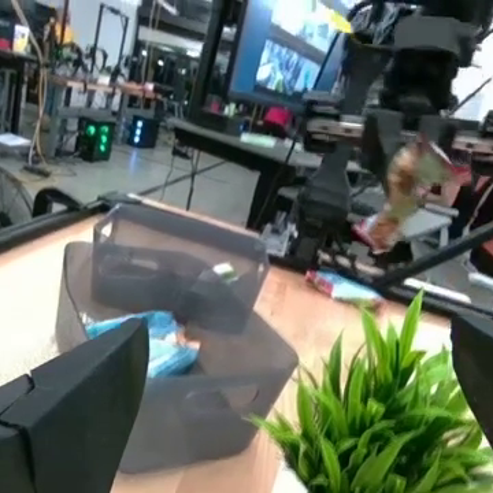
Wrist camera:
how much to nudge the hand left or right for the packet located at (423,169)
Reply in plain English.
Maybe 114 mm right.
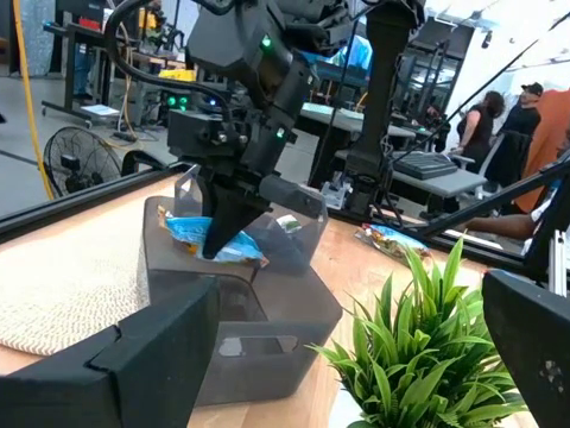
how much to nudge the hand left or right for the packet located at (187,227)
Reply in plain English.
Maybe 128 mm left.
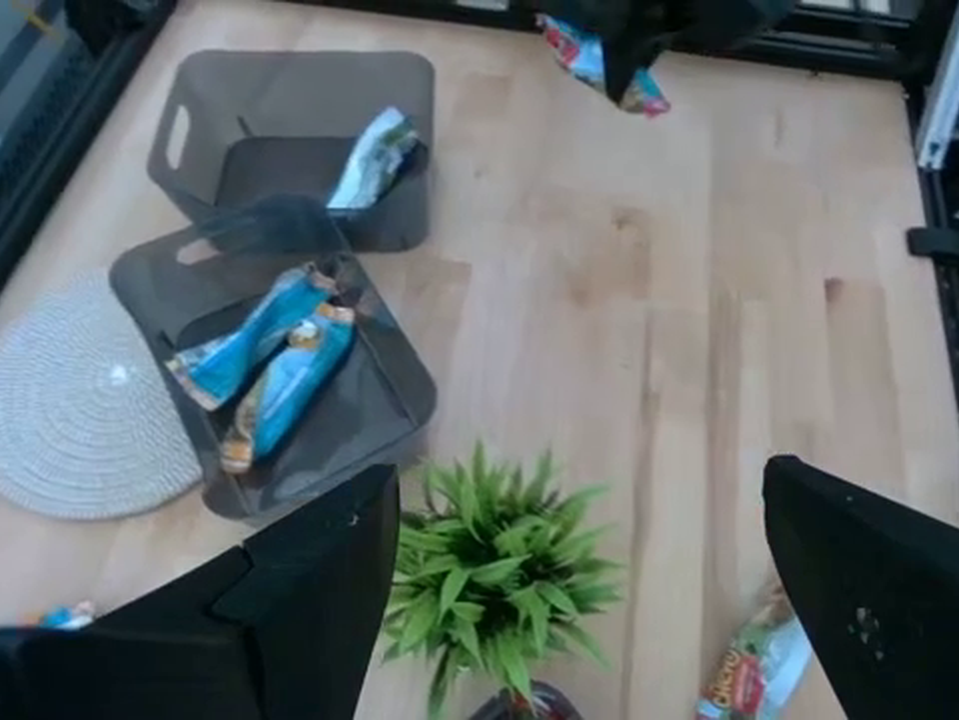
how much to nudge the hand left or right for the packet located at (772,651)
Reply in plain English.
Maybe 140 mm right.
